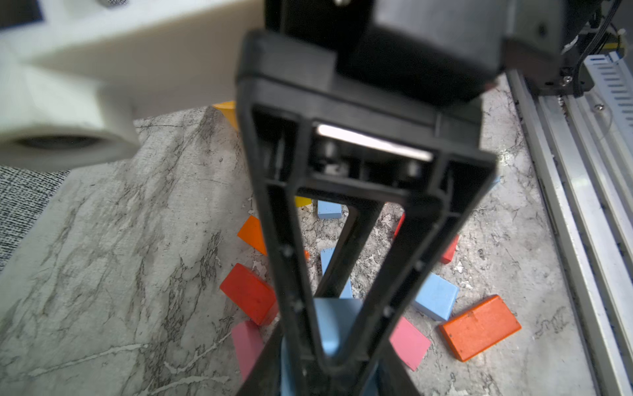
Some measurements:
Q: between the spot at 516,244 and the spot at 507,170 which is further from camera
A. the spot at 516,244 B. the spot at 507,170
A: B
Q: What distance separates the spot at 557,378 from the camera?
A. 451 millimetres B. 183 millimetres C. 287 millimetres D. 707 millimetres
A: B
Q: The spot at 262,373 or the spot at 520,174, farther from camera?
A. the spot at 520,174 B. the spot at 262,373
A: A
Q: What's the distance from my viewpoint to the spot at 459,245?
A. 120 millimetres B. 234 millimetres C. 458 millimetres D. 894 millimetres
A: B
Q: Tell me the distance from the camera to the spot at 538,153.
A. 131 millimetres B. 266 millimetres
A: B
Q: Can you measure the spot at 262,373 to the spot at 516,244?
A. 272 millimetres B. 472 millimetres
A: A
